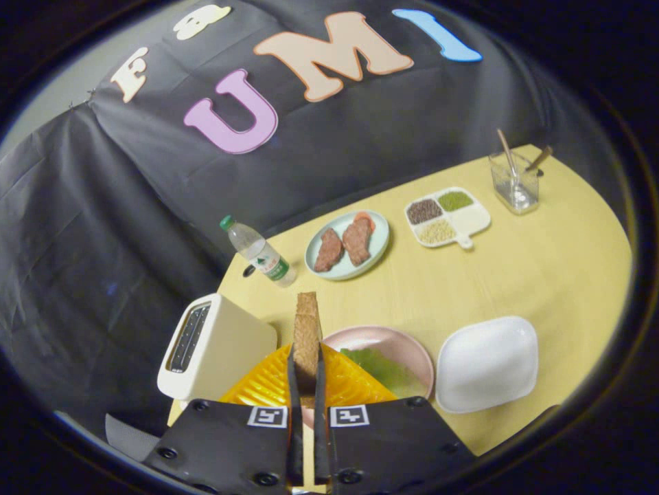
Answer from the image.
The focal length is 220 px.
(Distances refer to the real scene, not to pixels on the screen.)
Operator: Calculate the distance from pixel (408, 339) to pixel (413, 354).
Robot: Approximately 2.5 cm.
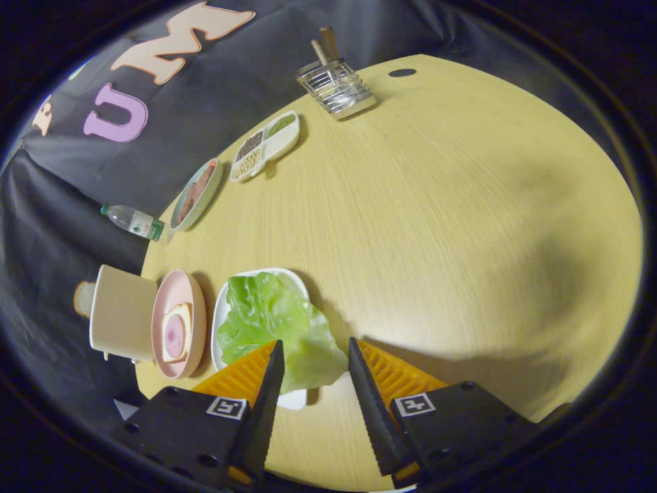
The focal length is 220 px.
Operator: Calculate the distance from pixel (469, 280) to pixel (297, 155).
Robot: Approximately 29.8 cm.
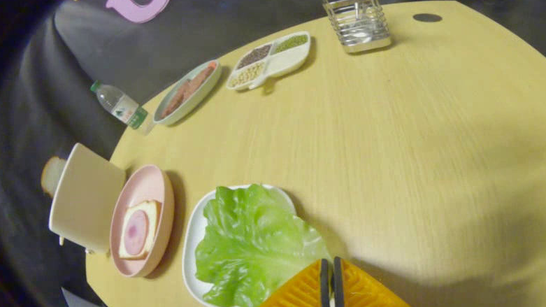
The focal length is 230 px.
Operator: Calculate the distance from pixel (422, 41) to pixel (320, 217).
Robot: Approximately 34.7 cm.
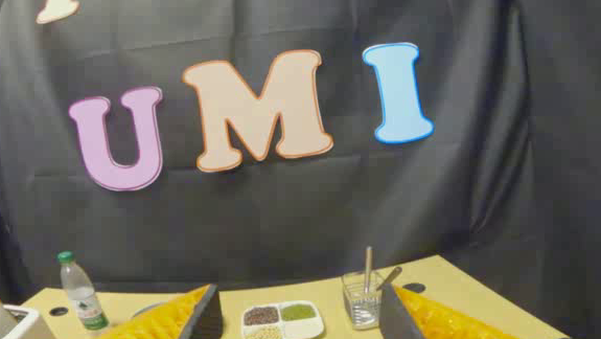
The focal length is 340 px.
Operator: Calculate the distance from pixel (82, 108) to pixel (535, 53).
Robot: Approximately 142.3 cm.
